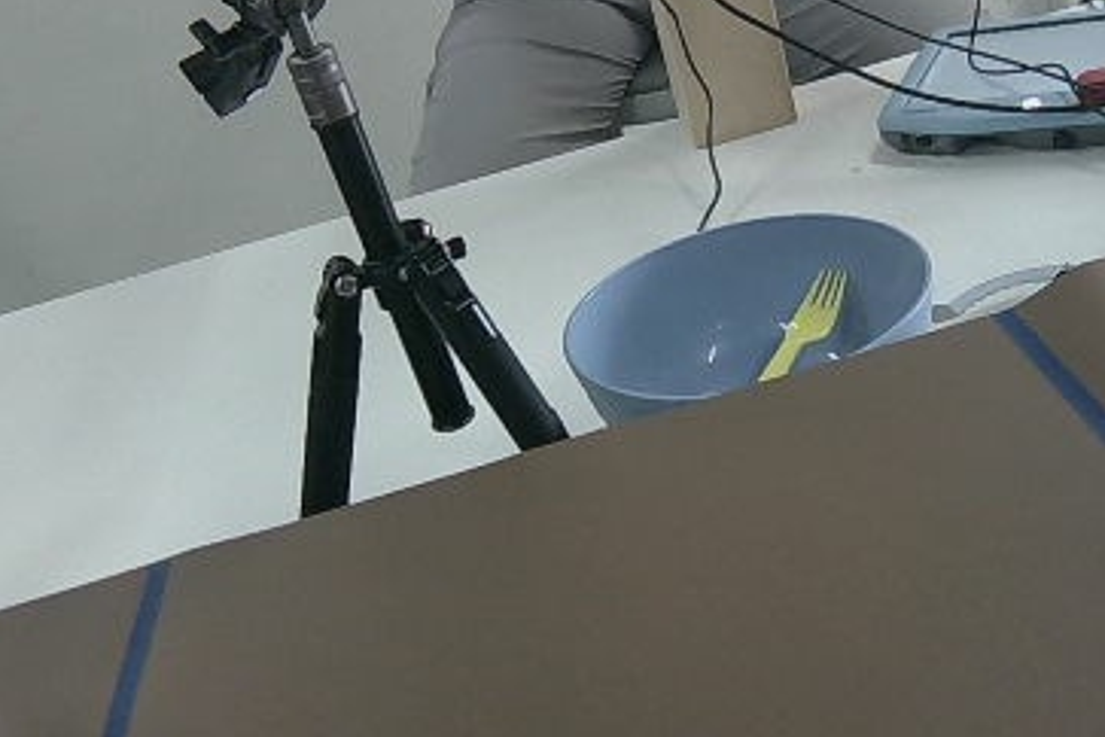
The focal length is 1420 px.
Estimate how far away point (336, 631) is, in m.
0.56
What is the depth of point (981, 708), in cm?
44.2
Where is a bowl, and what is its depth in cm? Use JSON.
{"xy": [677, 330], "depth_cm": 79.3}
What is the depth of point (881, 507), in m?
0.54
